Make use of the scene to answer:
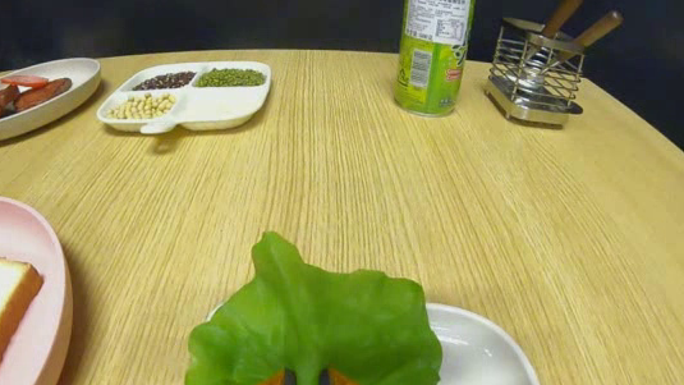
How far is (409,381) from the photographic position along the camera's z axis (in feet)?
0.467

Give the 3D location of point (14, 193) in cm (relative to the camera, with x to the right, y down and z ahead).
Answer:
(-26.8, -0.2, 26.9)

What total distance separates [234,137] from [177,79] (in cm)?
16.3

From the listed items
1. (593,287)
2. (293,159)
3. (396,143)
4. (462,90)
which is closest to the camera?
(593,287)

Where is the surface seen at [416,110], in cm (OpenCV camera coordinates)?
(7.8, -9.7, 42.4)

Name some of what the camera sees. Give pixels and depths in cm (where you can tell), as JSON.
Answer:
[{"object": "wire utensil holder", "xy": [536, 72]}, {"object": "pink plate", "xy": [42, 345]}, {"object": "lettuce leaf", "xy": [317, 326], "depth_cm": 14.6}, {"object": "wooden table", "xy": [567, 243], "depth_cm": 25.7}]

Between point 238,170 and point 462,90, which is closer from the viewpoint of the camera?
point 238,170

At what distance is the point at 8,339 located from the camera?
15.3cm

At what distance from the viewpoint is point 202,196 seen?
28.6 cm

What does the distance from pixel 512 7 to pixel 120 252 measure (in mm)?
693

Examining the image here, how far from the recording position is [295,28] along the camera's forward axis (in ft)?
2.121

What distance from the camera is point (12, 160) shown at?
1.029ft

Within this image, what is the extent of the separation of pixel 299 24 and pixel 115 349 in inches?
24.59

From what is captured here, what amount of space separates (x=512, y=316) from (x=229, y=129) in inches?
11.74

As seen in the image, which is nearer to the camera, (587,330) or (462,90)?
(587,330)

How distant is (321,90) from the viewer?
1.555ft

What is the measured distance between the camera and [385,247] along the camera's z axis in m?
0.251

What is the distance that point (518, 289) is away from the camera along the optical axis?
22.1cm
